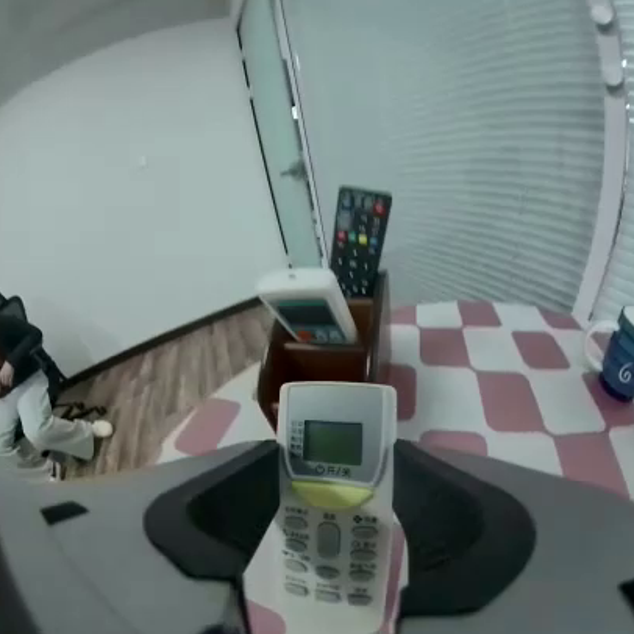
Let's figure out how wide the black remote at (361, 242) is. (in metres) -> Just about 0.047 m.
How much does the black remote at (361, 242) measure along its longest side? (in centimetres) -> 10.4 cm, roughly.
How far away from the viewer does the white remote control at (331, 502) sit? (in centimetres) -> Roughly 8.3 cm.
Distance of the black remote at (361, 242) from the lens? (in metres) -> Looks like 0.211 m.
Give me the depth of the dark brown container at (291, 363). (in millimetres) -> Approximately 230 mm.
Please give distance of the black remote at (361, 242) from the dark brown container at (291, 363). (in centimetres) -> Around 13.4 cm, point to point.
